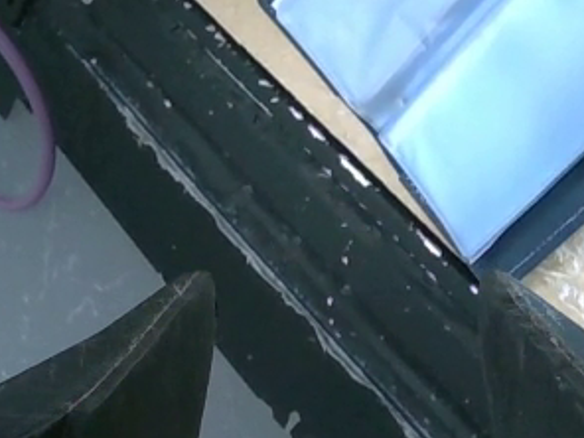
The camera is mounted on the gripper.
does the camera sit more than 800 millimeters from the spot at column 24, row 281

No

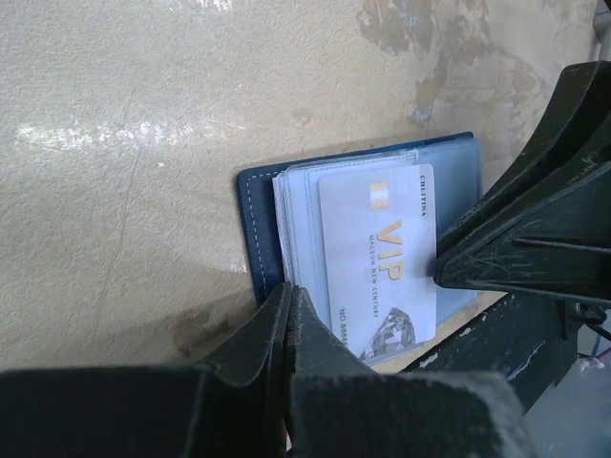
does the camera sit more than 230 millimeters from the spot at column 26, row 288

No

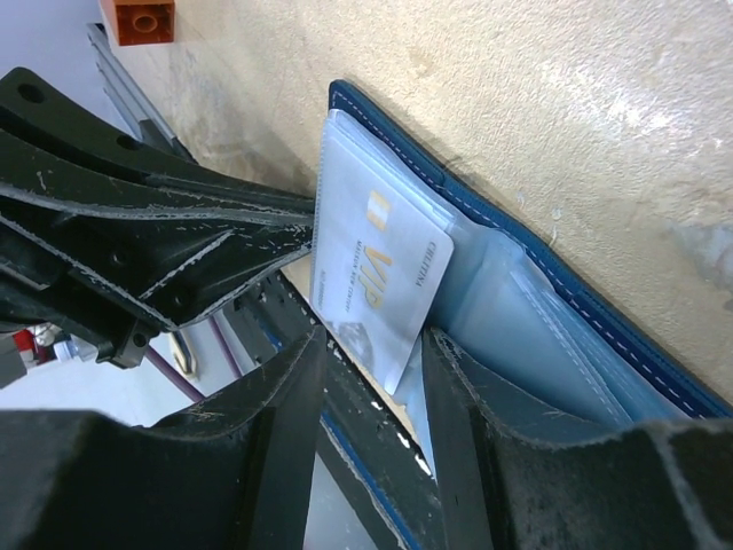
does the camera sit more than 180 millimeters from the spot at column 175, row 140

Yes

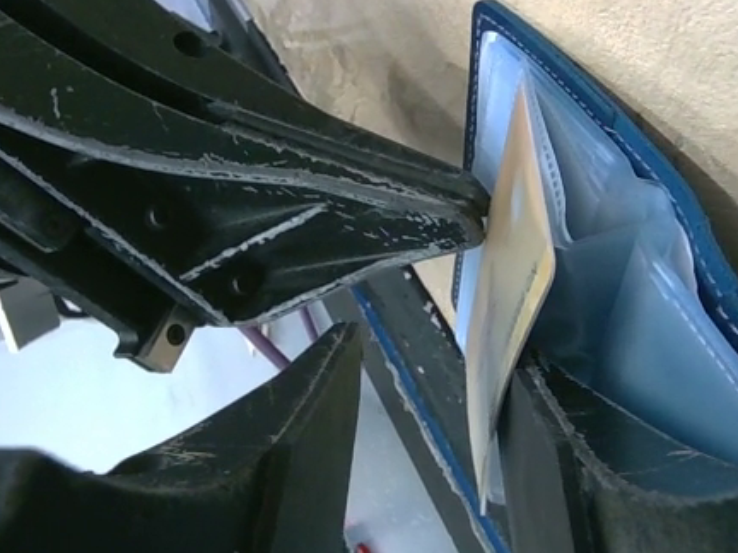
does the camera sit more than 40 millimeters from the spot at column 697, row 2

Yes

